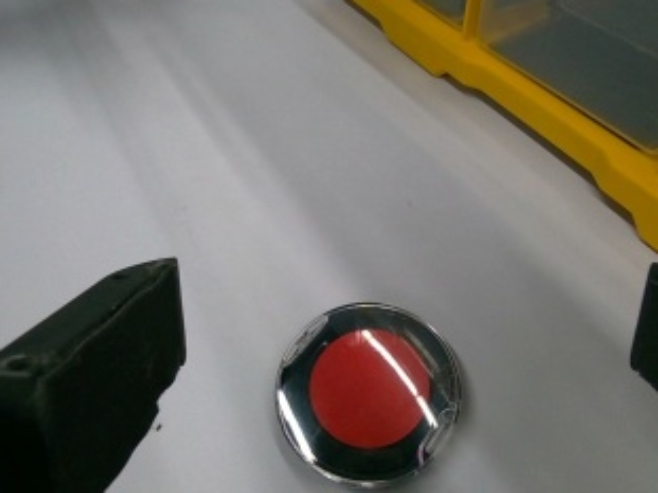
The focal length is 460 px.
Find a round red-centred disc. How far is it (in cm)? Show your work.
Pixel: (369, 381)
Endpoints: (309, 389), (428, 389)
Apparent size = 428 - 309 = 119 px
True size ≈ 4.1 cm
Distance from the camera = focal length * true size / apparent size = 460 * 4.1 / 119 = 15.8 cm
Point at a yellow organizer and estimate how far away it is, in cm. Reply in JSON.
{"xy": [633, 68], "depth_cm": 18.0}
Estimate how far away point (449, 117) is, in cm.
24.6
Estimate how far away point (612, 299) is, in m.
0.178
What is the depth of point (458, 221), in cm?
20.4
